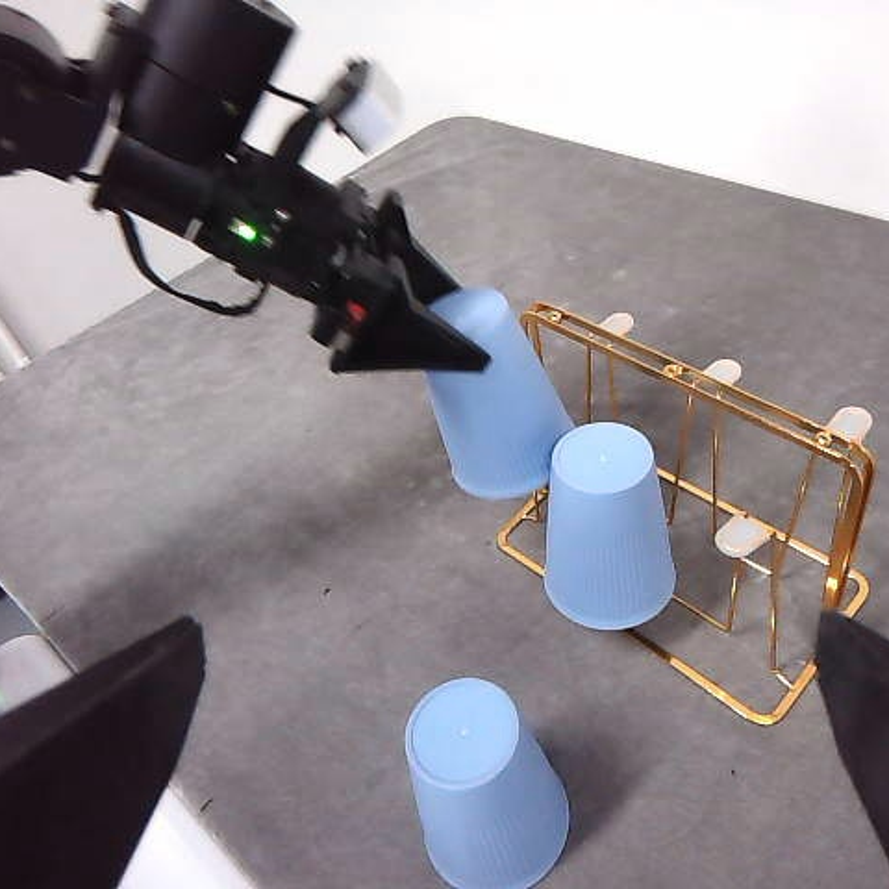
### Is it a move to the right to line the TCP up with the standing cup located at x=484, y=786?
no

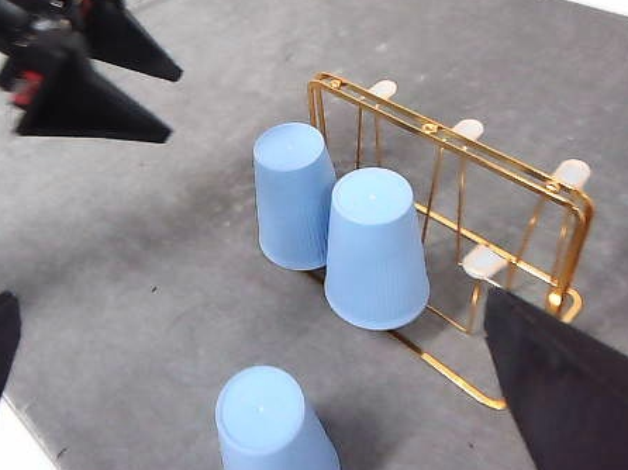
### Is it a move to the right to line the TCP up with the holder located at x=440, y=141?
yes

